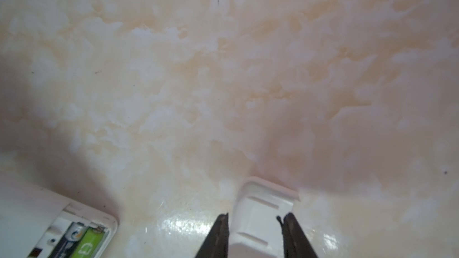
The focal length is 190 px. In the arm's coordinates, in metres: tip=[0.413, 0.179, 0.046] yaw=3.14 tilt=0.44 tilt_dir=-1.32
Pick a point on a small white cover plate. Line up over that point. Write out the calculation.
Small white cover plate: at (258, 208)
Where the gripper would land: (255, 202)
Gap right in the image: about 0.002 m
Gap up in the image: about -0.004 m
Image right, in the arm's axes = (cos(yaw), sin(yaw)) = (cos(3.14), sin(3.14)) = (-1.000, 0.002)
Image up, in the arm's axes = (-sin(yaw), cos(yaw)) = (-0.002, -1.000)
Move = gap right * image right + gap up * image up = 0.002 * (-1.000, 0.002) + (-0.004) * (-0.002, -1.000) = (-0.002, 0.004) m
Goal = tip + move = (0.413, 0.179) + (-0.002, 0.004) = (0.411, 0.183) m
Length of the move = sqrt((-0.002)^2 + 0.004^2) = 0.004 m
Already lined up (within 0.02 m)? 0.004 < 0.02, so yes
